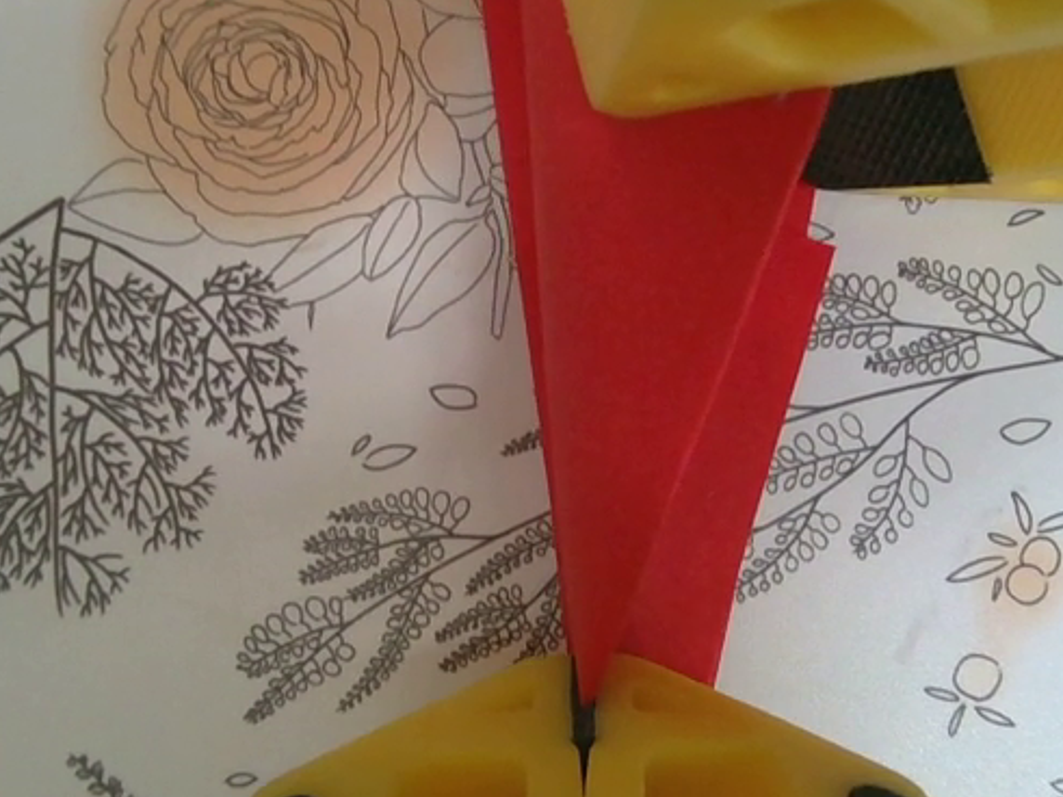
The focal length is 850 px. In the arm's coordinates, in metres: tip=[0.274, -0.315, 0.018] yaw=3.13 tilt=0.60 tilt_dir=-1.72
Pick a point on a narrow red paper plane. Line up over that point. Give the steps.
Narrow red paper plane: at (648, 302)
Where the gripper would land: (581, 690)
Gap right in the picture ~ 0.005 m
Gap up in the picture ~ 0.039 m
Picture right, in the arm's axes = (cos(yaw), sin(yaw)) = (cos(3.13), sin(3.13)) = (-1.000, 0.012)
Picture up, in the arm's axes = (-sin(yaw), cos(yaw)) = (-0.012, -1.000)
Move = gap right * picture right + gap up * picture up = 0.005 * (-1.000, 0.012) + 0.039 * (-0.012, -1.000) = (-0.005, -0.039) m
Target = tip + move = (0.274, -0.315) + (-0.005, -0.039) = (0.269, -0.354) m
Distance to move = sqrt((-0.005)**2 + (-0.039)**2) = 0.039 m
Already lined up (within 0.02 m)? 0.039 >= 0.02, so no
